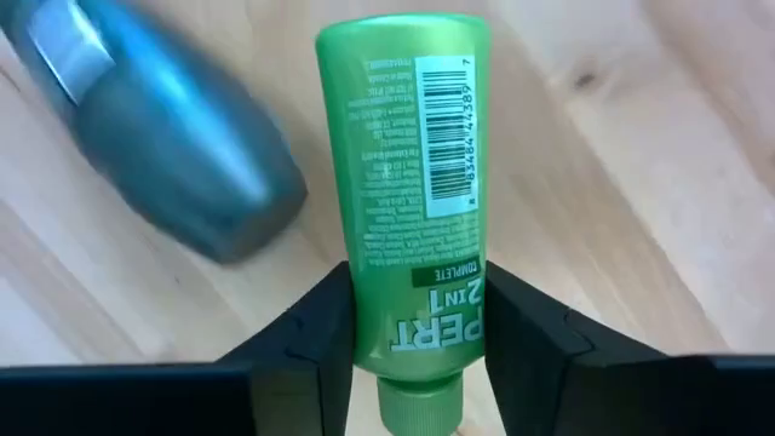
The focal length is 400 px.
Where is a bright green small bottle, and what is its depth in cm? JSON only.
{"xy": [406, 171], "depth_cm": 7.8}
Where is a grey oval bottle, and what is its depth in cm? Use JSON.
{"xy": [159, 135], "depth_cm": 11.1}
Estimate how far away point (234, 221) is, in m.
0.118
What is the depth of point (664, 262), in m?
0.130
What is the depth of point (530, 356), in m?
0.071
